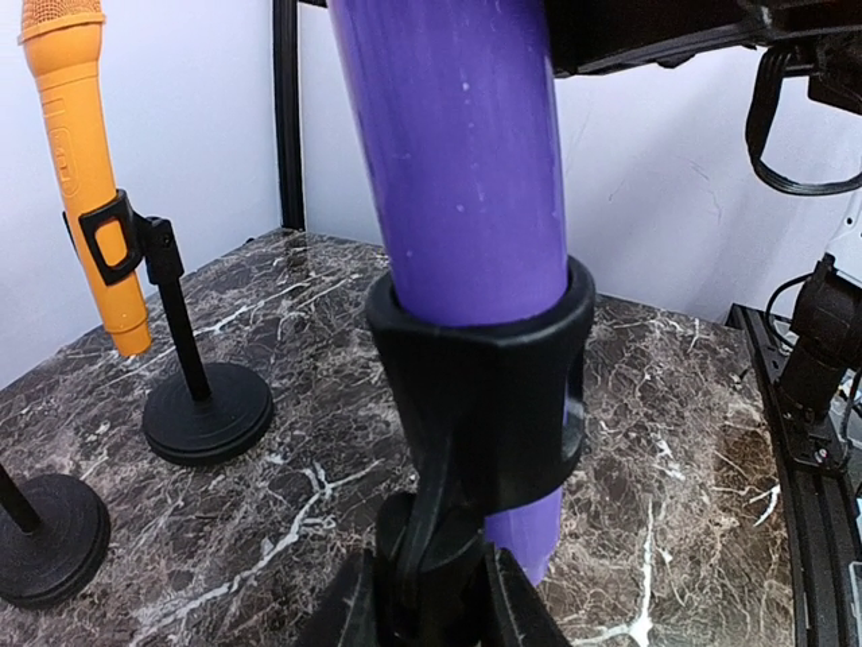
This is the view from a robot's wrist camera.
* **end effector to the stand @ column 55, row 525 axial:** 0.083 m
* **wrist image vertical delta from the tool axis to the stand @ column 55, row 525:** down: 0.123 m
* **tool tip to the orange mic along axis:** 0.137 m
